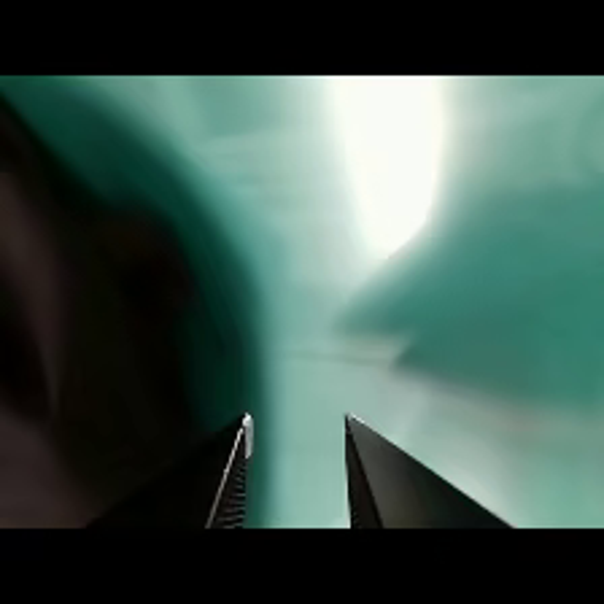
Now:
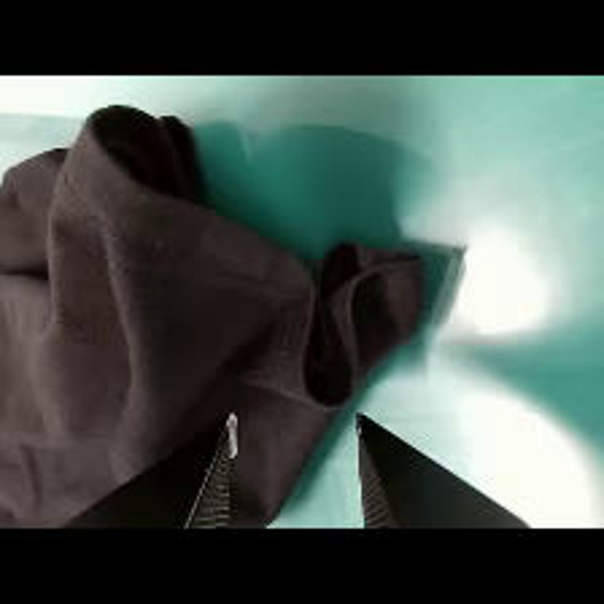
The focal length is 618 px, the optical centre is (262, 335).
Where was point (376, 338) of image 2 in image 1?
out of view
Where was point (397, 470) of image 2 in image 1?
on the gripper
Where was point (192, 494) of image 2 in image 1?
on the gripper
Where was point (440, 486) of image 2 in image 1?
on the gripper
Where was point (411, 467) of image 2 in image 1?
on the gripper
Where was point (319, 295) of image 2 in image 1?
out of view
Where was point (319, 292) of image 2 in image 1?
out of view
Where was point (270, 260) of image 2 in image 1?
out of view
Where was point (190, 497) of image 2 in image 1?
on the gripper
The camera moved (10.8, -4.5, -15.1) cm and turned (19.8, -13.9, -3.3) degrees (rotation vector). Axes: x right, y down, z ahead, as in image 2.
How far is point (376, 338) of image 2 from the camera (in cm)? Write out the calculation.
Match in image 1: out of view, so can't triangulate
Depth by eye ≈ 19.9 cm
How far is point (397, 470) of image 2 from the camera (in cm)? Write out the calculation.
Match in image 1: it moves with the camera, so can't triangulate
Depth by eye ≈ 12.9 cm
